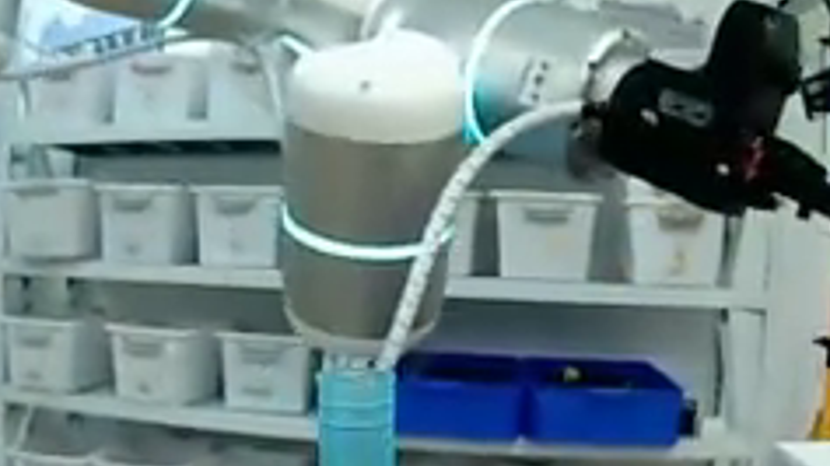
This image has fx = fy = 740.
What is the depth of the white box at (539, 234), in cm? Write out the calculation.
True size ≈ 25.5 cm
Edges: (499, 234), (593, 234)
Apparent size = 593 - 499 = 94 px
Depth = focal length * true size / apparent size = 740 * 25.5 / 94 = 200.7 cm
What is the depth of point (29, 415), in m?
2.431
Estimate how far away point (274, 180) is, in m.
2.511
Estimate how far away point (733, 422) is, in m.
2.213
